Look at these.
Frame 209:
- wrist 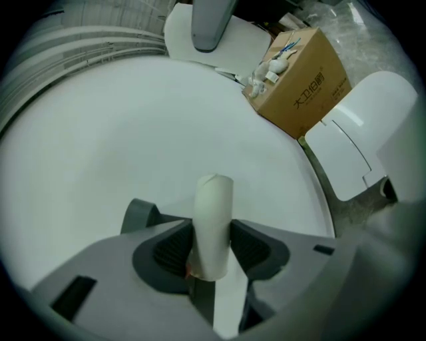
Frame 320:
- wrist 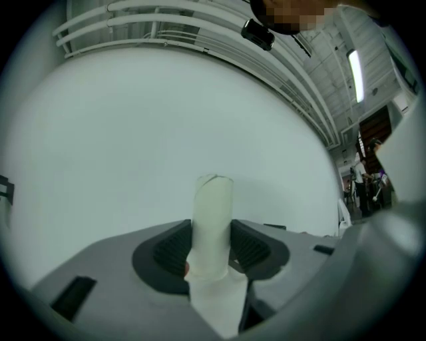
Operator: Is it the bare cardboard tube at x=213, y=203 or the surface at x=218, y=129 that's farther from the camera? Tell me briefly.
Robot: The surface at x=218, y=129, it's more distant.
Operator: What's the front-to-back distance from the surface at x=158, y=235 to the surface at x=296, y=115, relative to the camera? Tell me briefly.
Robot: Depth difference is 1.083 metres.
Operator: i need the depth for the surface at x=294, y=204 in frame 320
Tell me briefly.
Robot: The surface at x=294, y=204 in frame 320 sits about 0.414 metres away.
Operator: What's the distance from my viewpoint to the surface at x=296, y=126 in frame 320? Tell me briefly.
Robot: Approximately 0.862 metres.
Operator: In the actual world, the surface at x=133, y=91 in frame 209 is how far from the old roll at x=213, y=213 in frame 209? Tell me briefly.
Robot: About 0.537 metres, straight-line.
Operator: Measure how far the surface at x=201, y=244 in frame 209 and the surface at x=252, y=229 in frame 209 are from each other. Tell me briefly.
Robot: Around 0.061 metres, point to point.
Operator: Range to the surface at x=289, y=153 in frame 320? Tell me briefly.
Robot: The surface at x=289, y=153 in frame 320 sits about 0.547 metres away.
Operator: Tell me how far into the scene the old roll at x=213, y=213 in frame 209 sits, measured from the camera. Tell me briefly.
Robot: 0.104 metres from the camera.
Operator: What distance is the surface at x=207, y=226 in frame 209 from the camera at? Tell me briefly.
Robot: Maybe 0.101 metres.
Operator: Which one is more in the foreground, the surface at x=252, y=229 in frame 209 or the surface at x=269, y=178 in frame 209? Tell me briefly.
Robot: Going with the surface at x=252, y=229 in frame 209.
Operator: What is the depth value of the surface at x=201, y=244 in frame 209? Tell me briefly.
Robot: Looks like 0.099 metres.
